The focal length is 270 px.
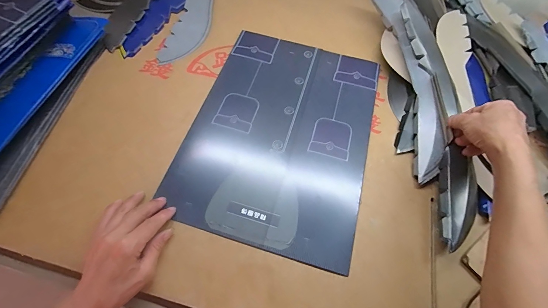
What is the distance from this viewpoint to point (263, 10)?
0.590 meters

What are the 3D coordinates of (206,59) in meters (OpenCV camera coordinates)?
(-0.128, -0.178, 0.509)

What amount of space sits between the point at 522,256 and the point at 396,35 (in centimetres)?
42.4

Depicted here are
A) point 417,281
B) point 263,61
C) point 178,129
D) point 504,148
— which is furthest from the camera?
point 263,61

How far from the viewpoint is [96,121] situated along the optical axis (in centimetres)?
43.1

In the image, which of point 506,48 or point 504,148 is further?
point 506,48

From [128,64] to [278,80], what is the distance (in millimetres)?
276

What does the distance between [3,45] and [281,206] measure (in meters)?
0.464

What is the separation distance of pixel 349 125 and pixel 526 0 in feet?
1.977

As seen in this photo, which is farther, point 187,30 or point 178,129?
point 187,30

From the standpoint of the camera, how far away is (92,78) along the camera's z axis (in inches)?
18.65

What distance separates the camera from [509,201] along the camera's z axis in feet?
0.871

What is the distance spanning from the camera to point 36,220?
35.8cm

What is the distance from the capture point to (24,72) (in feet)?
1.452

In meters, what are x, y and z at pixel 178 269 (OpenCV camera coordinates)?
(-0.119, 0.144, 0.339)

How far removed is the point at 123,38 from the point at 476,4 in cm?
73.4

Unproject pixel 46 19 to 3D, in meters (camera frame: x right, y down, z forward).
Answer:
(-0.362, -0.214, 0.431)

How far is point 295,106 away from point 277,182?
5.54 inches

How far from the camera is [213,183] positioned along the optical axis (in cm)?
39.3

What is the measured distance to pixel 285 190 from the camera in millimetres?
397

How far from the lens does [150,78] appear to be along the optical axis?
48.3 centimetres

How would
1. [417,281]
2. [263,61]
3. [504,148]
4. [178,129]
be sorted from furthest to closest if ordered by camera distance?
[263,61] > [178,129] > [417,281] > [504,148]

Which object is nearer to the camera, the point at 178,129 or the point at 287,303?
the point at 287,303
